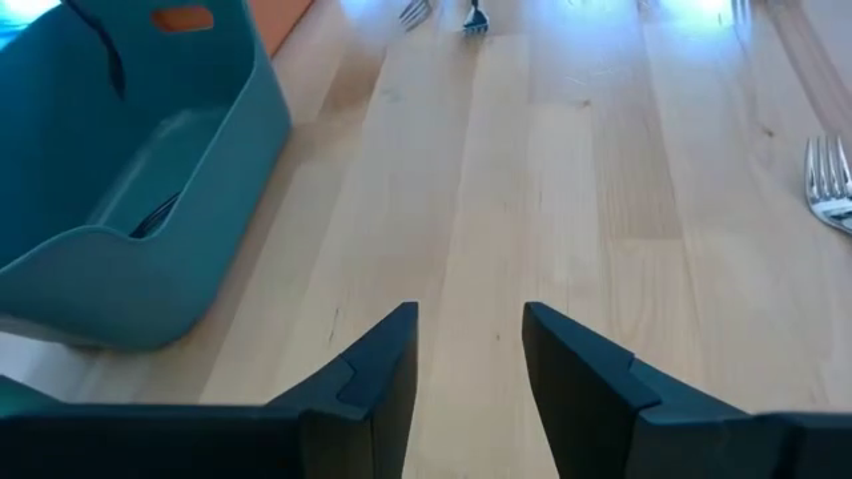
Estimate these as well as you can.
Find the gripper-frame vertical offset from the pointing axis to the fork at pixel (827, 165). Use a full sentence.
The up/down move of the end effector in its own frame that lines it up with the fork at pixel (827, 165) is 1.1 cm up.
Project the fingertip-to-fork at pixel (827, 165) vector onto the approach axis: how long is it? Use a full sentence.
Counting only the direction the gripper points, the fork at pixel (827, 165) is ahead of the jaw tips by 16.8 cm.
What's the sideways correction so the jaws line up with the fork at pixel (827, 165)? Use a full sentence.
In the left-right direction, the fork at pixel (827, 165) is displaced from the claw by 23.4 cm to the right.
